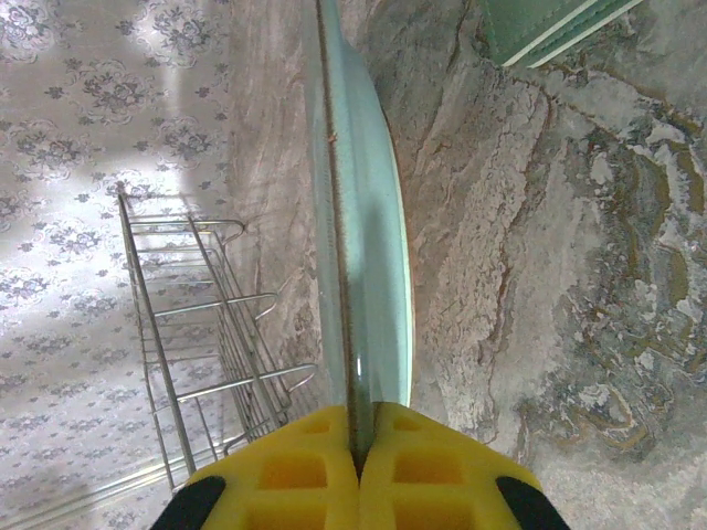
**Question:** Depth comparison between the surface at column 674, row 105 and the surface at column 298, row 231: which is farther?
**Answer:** The surface at column 298, row 231

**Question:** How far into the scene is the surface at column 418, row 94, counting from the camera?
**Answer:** 18.3 centimeters

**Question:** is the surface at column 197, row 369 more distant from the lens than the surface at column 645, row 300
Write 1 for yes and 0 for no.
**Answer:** 1

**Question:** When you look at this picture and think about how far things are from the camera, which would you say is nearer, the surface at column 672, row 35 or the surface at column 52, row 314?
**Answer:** The surface at column 672, row 35

